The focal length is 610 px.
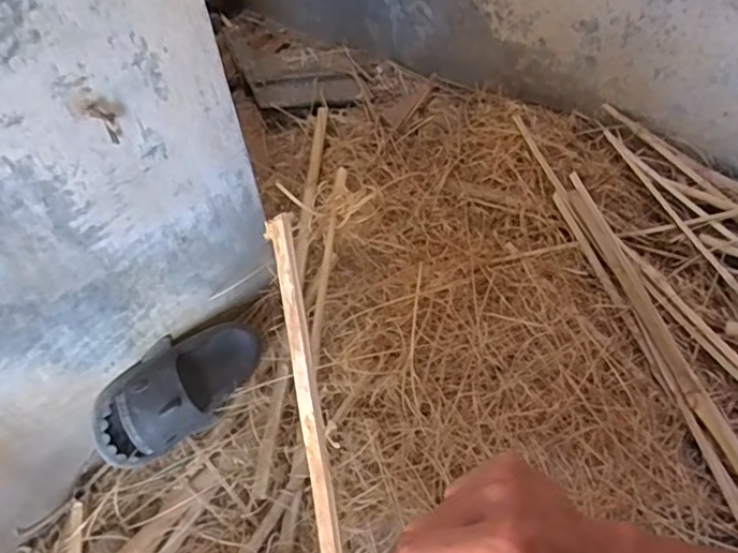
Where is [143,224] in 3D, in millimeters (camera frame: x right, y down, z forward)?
(-300, -69, 826)

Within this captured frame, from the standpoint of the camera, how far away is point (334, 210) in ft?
3.46

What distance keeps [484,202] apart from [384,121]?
1.167 ft

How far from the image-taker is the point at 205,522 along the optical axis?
914mm

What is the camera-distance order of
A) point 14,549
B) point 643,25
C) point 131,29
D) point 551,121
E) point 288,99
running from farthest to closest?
point 288,99 → point 551,121 → point 643,25 → point 14,549 → point 131,29

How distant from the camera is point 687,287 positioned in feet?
3.50

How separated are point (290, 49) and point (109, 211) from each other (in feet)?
3.14

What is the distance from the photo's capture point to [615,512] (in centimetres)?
87.6

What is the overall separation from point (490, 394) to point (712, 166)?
2.290 ft

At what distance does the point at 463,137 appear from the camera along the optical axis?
1.30m

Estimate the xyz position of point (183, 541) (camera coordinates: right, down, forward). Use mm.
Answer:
(-267, 385, 894)

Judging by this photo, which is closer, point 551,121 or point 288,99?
point 551,121

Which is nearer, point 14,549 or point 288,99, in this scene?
point 14,549

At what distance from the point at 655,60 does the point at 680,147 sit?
0.19 meters

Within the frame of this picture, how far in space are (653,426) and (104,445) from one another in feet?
2.71

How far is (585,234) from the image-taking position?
1103 millimetres

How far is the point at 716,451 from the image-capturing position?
90.2cm

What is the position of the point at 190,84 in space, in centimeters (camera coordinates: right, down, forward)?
(-22.5, -24.4, 78.1)

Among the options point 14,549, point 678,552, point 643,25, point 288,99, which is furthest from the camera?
point 288,99

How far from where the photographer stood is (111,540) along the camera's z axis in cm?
89.6

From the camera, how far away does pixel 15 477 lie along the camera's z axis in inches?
33.34

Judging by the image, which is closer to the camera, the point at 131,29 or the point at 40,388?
the point at 131,29

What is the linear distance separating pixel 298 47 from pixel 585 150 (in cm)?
78.5
